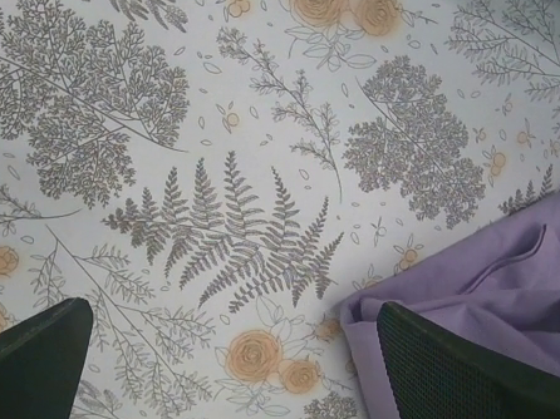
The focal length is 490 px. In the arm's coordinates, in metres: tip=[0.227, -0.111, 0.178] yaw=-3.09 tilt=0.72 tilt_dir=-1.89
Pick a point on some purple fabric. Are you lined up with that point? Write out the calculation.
Purple fabric: at (536, 287)
Going straight down, the gripper lands at: (154, 229)
Gap right in the image ≈ 0.291 m
Gap up in the image ≈ -0.057 m
Image right, in the arm's axes = (cos(yaw), sin(yaw)) = (cos(-3.09), sin(-3.09)) = (-0.999, -0.052)
Image up, in the arm's axes = (-sin(yaw), cos(yaw)) = (0.052, -0.999)
Move = gap right × image right + gap up × image up = 0.291 × (-0.999, -0.052) + (-0.057) × (0.052, -0.999) = (-0.294, 0.042) m
Target = tip + move = (0.227, -0.111) + (-0.294, 0.042) = (-0.067, -0.069) m
Length of the move = √((-0.294)² + 0.042²) = 0.297 m
Lined up (within 0.02 m)? 0.297 ≥ 0.02, so no
